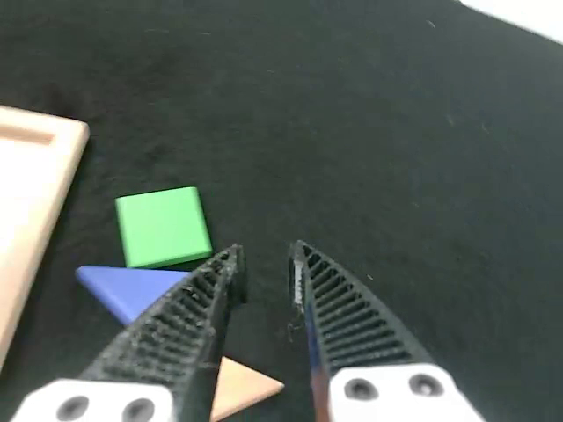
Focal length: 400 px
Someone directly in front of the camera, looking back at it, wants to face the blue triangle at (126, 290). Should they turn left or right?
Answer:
right
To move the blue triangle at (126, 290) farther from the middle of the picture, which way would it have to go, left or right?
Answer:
left
